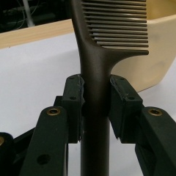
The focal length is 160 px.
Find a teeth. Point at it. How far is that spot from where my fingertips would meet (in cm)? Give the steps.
Where the fingertips would meet: pixel (98, 90), depth ≈ 11.2 cm
Teeth: pixel (119, 26), depth ≈ 10.4 cm
Ahead = object depth - fingertip depth = 10.4 - 11.2 = -0.8 cm
Right of the fingertips ≈ 1.3 cm
Down from the fingertips ≈ -4.2 cm
Total distance = √(ahead² + right² + down²) = √((-0.8)² + 1.3² + (-4.2)²) = 4.5 cm
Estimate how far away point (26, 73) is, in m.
0.253
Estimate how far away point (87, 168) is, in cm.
9.4
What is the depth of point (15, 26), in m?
1.594
